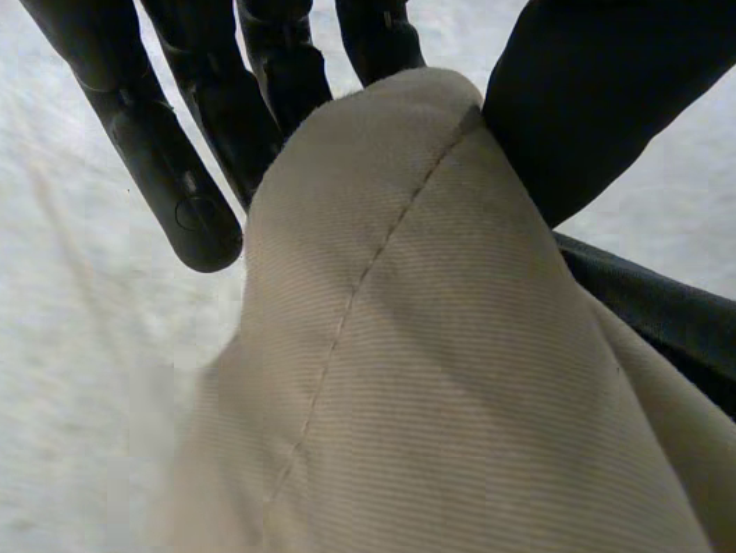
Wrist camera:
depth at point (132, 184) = 26.5 inches.
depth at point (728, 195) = 44.4 inches.
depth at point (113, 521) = 19.9 inches.
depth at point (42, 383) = 21.1 inches.
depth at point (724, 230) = 42.0 inches.
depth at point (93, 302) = 23.2 inches.
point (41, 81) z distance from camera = 27.3 inches.
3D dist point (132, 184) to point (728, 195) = 44.6 inches.
